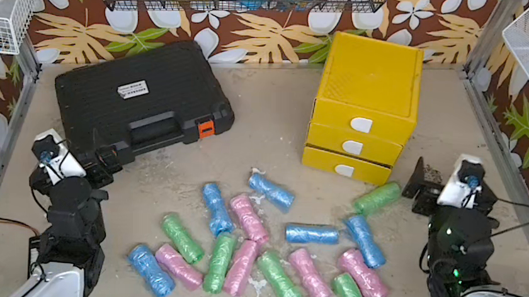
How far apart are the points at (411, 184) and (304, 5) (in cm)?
41.2
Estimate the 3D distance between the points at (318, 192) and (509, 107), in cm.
53.7
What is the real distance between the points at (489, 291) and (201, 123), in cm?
62.4
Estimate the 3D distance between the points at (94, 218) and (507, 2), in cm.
103.6
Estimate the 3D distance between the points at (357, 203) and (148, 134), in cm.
47.5
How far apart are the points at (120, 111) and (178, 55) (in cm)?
23.2
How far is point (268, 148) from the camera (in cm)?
107.3
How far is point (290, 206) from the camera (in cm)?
95.3
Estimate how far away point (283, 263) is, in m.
0.899
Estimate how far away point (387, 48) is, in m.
0.963
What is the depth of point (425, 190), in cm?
77.5
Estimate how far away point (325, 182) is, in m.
1.006
